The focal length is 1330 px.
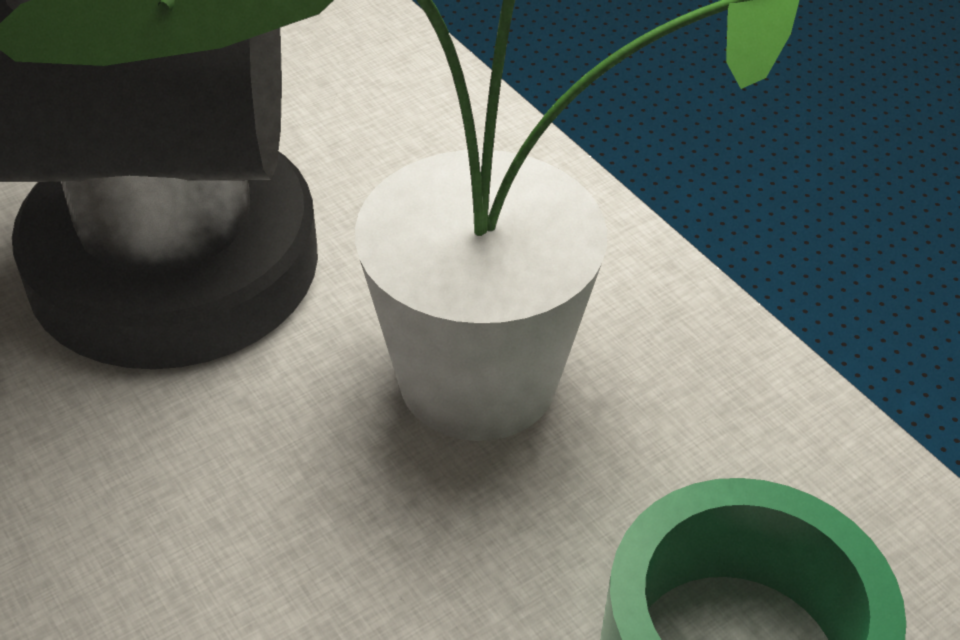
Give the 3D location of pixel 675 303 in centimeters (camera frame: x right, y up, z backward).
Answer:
(9.0, 0.8, -61.2)

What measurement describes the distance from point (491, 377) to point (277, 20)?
239mm

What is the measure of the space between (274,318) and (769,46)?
0.802 feet

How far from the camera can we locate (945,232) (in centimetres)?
171.9

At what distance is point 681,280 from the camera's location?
623 mm

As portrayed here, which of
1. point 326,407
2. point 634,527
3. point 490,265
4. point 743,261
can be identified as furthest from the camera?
point 743,261

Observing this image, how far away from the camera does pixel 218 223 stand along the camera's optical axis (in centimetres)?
57.0

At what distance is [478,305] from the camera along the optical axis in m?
0.49

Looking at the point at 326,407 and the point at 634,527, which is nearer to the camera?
the point at 634,527

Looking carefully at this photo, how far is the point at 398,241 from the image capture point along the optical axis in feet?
1.67

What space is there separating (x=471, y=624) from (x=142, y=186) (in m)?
0.22

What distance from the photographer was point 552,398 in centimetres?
56.6

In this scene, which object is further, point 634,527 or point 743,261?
point 743,261

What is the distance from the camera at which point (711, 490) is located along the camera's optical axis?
482 mm

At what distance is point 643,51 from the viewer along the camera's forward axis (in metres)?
1.98

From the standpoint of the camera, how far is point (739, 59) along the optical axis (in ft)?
1.55

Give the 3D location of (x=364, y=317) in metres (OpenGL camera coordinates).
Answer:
(-0.053, 0.001, -0.604)

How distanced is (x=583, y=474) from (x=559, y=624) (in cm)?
7.1

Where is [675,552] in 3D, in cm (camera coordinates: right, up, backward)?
(7.2, -8.5, -48.7)

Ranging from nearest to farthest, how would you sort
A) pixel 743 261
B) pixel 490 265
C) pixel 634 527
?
1. pixel 634 527
2. pixel 490 265
3. pixel 743 261

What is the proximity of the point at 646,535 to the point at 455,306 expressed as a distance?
0.352 ft

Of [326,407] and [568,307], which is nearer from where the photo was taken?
[568,307]

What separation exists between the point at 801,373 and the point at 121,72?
1.022ft
